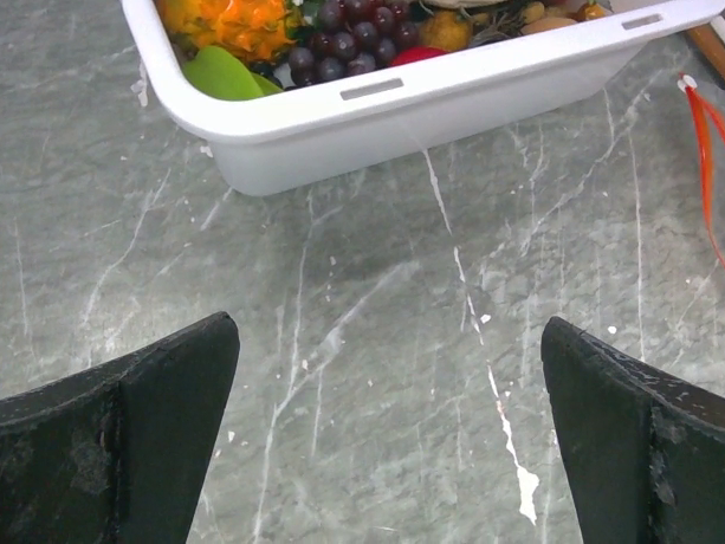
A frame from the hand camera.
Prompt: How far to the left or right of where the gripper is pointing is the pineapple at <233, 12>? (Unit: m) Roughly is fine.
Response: 0.12 meters left

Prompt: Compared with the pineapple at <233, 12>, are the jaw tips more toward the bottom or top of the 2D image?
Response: bottom

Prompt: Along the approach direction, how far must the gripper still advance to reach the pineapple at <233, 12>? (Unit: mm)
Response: approx. 280 millimeters

